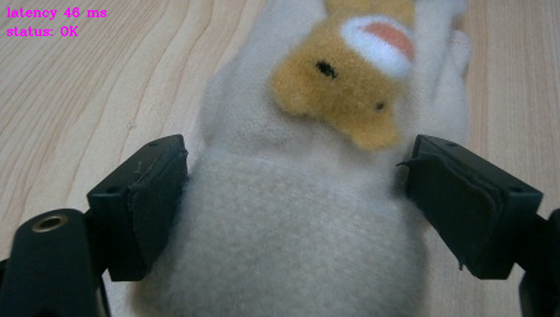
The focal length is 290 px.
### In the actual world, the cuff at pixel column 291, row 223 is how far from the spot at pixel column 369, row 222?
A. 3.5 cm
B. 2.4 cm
B

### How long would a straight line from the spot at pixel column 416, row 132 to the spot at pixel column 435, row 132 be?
0.8 cm

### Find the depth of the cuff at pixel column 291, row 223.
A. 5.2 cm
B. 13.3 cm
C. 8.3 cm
C

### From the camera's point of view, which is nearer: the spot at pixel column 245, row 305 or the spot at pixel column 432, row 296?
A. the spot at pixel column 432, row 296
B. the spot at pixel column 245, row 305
B

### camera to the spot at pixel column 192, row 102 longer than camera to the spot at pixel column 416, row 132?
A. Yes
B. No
A

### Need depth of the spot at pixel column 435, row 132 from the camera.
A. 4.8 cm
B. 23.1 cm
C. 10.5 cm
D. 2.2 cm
C

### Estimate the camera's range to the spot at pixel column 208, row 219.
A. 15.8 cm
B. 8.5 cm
B

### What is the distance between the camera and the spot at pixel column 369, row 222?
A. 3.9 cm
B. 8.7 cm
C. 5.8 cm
B

